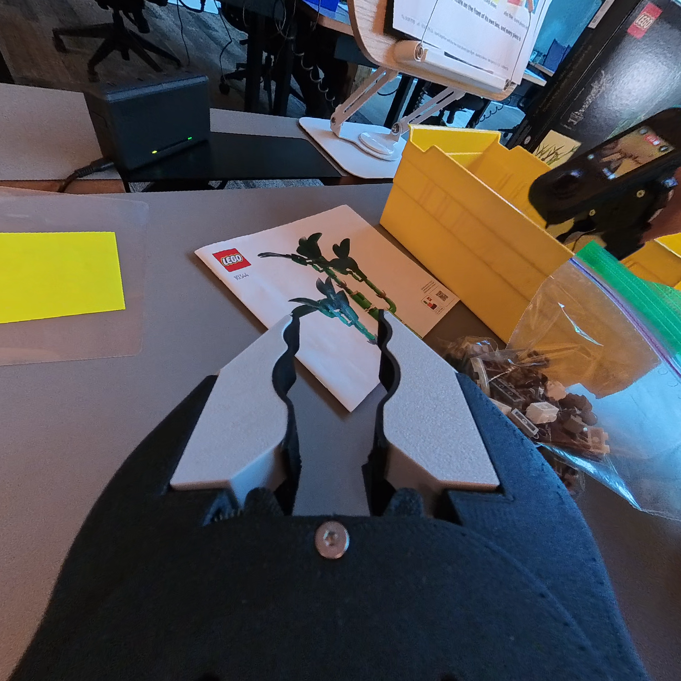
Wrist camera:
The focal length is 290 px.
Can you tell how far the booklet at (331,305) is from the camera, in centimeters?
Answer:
24.7 centimeters
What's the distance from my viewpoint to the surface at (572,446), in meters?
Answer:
0.166 meters
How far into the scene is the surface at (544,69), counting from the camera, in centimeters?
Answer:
305.2 centimeters
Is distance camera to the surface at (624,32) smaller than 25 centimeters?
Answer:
no
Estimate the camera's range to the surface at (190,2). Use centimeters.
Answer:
287.4 centimeters
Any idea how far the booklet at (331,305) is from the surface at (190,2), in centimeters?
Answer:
452.7 centimeters
